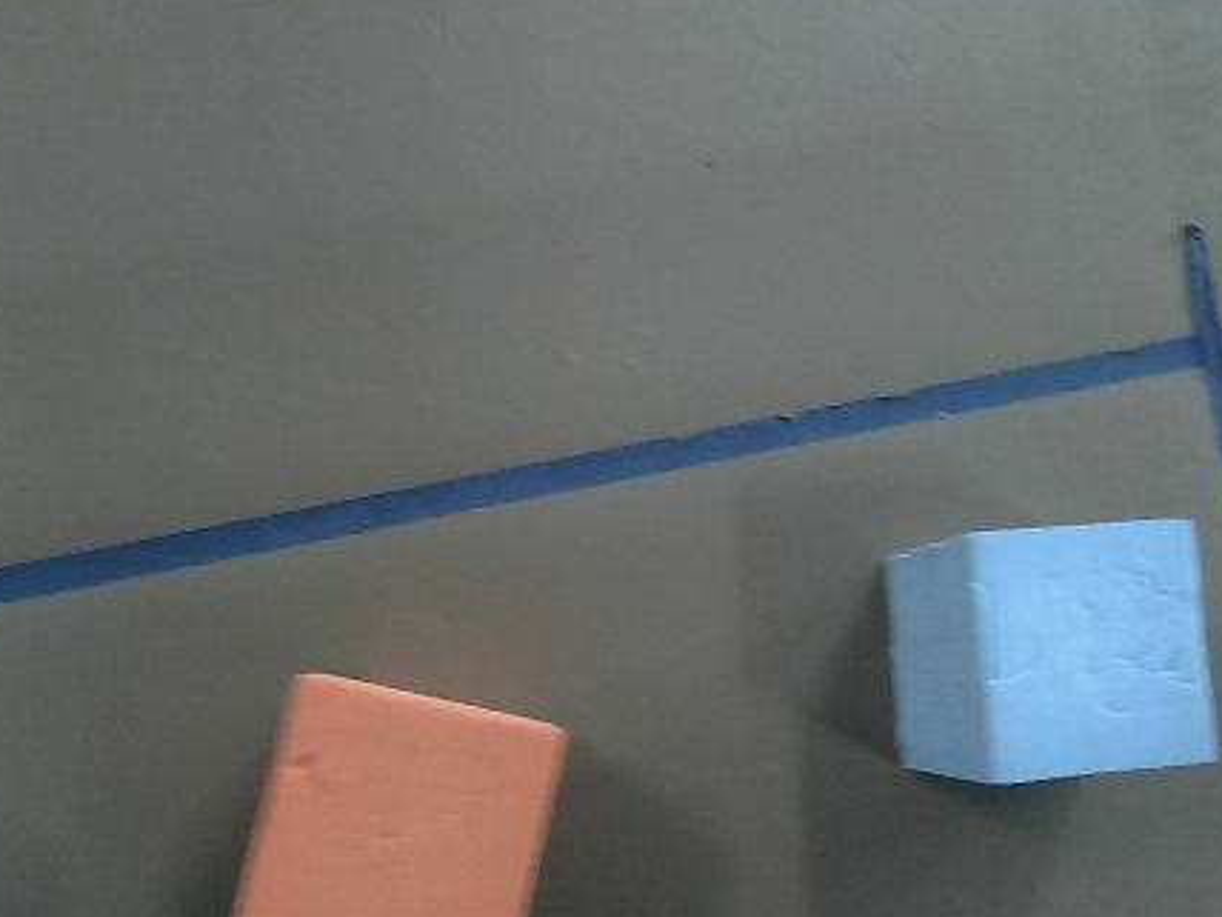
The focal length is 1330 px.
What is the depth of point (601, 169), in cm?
37.9
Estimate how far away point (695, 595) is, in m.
0.37
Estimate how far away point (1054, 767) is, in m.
0.32
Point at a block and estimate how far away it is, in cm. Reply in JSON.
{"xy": [398, 849], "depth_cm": 30.1}
